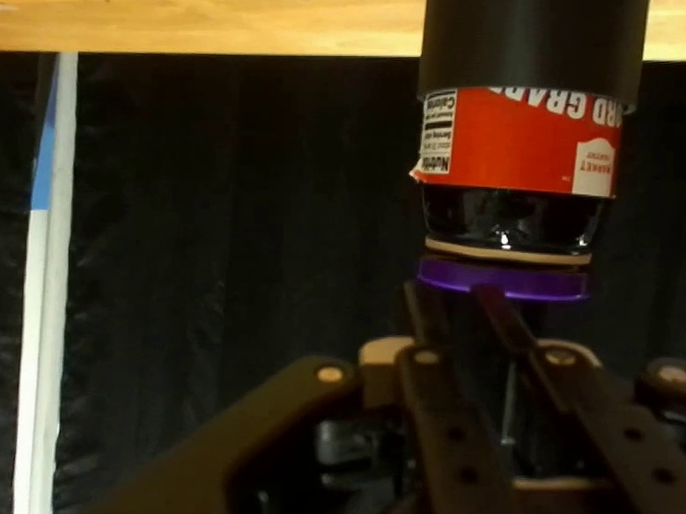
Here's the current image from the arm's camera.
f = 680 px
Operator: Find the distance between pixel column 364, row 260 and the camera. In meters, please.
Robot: About 0.79 meters.
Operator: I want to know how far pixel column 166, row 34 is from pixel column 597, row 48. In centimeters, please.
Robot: About 38 centimeters.
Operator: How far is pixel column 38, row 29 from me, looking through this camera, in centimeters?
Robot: About 53 centimeters.
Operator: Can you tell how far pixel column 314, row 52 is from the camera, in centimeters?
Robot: About 53 centimeters.
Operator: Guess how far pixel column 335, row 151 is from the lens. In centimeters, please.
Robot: About 79 centimeters.
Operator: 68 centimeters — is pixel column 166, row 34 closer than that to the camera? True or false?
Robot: True.
